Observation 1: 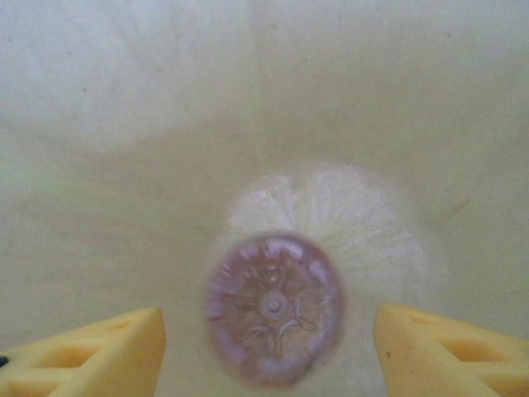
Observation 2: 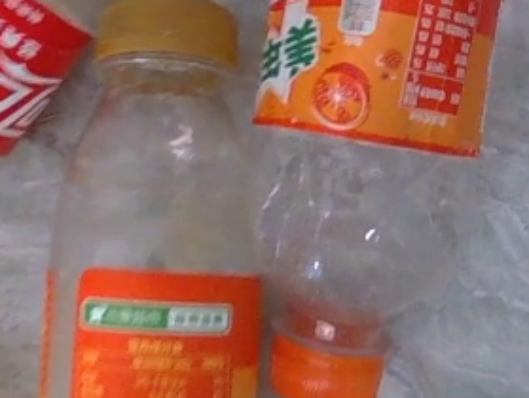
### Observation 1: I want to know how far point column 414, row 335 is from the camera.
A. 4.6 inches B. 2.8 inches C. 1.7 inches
B.

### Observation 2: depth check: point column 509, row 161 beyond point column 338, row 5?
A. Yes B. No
A.

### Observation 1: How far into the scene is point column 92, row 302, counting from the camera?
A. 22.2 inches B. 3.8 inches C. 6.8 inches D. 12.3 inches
C.

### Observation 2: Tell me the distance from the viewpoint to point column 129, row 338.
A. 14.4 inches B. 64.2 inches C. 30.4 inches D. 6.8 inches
D.

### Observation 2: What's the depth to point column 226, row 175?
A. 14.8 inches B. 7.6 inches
B.

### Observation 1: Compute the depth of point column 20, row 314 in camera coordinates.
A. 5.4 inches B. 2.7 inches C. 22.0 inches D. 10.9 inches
A.

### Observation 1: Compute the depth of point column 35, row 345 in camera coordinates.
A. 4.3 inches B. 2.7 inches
B.

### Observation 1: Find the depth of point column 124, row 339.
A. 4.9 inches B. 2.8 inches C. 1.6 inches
B.

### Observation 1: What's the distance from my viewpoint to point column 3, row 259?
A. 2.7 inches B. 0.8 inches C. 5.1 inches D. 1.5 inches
C.

